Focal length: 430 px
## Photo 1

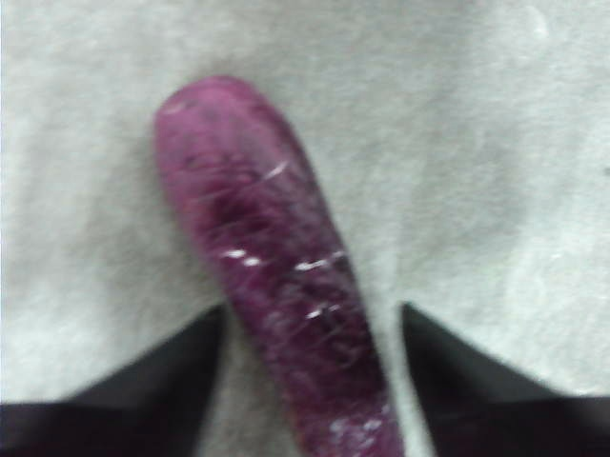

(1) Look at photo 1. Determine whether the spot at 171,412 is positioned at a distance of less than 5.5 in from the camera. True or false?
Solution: True.
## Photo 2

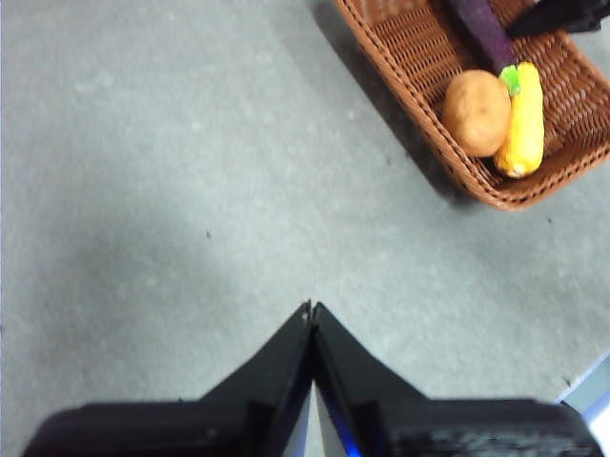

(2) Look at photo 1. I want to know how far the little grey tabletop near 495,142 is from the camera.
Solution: 6.3 in.
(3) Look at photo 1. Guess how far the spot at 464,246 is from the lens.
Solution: 6.3 in.
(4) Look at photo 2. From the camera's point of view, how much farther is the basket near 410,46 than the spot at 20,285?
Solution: 6.0 in.
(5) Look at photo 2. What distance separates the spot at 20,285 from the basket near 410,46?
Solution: 15.9 in.
